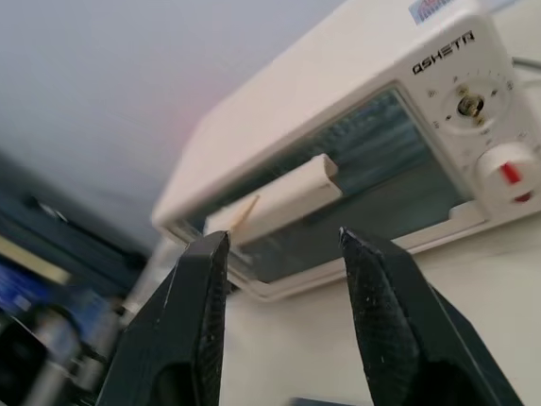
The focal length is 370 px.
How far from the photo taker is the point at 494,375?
0.06 metres

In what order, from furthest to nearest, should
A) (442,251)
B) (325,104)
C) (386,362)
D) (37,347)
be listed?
(442,251)
(325,104)
(37,347)
(386,362)

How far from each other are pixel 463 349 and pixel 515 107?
245mm

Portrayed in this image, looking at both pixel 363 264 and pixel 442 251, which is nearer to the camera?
pixel 363 264

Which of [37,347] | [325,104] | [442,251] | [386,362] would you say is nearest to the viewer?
[386,362]

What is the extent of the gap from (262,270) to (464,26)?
307 mm

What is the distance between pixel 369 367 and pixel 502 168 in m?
0.25

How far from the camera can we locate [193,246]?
8.4 cm

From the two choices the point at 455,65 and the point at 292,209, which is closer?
the point at 455,65

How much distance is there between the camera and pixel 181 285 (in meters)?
0.07

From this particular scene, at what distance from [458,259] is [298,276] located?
0.17 meters

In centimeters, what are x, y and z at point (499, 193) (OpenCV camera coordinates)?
(18.1, -0.8, 29.3)

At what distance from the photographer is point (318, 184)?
272 millimetres

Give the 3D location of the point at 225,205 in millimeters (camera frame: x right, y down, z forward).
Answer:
(-44, 2, 362)

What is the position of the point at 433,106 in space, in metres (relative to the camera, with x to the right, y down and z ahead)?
(0.111, -0.066, 0.255)

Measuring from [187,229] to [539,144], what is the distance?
319mm

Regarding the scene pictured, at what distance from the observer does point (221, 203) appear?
362mm

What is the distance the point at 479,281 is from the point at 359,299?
277mm

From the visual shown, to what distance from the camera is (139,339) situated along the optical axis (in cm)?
6.0

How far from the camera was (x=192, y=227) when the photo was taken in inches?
15.67

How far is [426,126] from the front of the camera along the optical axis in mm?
268

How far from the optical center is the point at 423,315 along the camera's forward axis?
0.06 m

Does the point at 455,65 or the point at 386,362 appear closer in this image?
the point at 386,362
